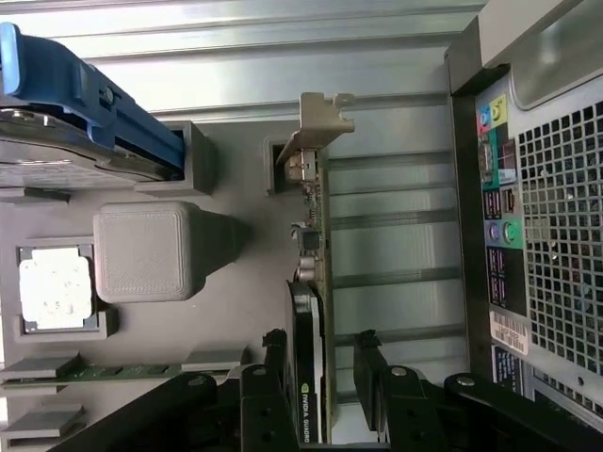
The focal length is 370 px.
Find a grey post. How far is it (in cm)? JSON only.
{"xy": [151, 250], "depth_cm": 10.1}
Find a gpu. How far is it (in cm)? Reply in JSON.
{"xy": [315, 235], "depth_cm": 16.9}
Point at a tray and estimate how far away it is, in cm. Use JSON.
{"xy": [236, 311], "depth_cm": 24.5}
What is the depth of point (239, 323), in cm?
24.5
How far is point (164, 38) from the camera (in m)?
0.25
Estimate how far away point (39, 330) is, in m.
0.23
